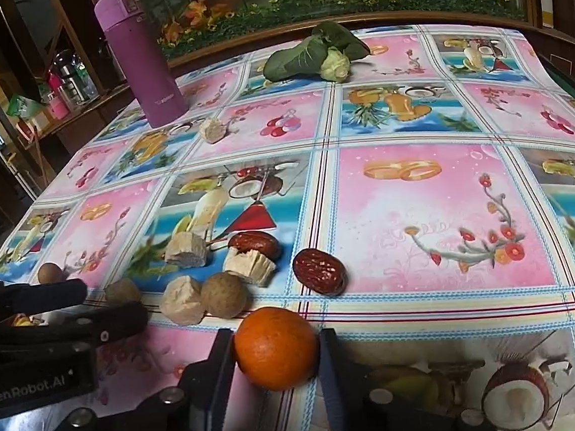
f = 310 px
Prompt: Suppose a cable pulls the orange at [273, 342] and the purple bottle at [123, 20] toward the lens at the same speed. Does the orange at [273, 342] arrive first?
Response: yes

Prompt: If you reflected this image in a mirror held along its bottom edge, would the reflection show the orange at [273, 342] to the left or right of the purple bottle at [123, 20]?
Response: right

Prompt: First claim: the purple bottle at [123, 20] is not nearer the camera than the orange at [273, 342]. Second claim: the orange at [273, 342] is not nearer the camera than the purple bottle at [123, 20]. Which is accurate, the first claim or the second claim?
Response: the first claim

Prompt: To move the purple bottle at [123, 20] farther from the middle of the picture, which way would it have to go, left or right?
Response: left

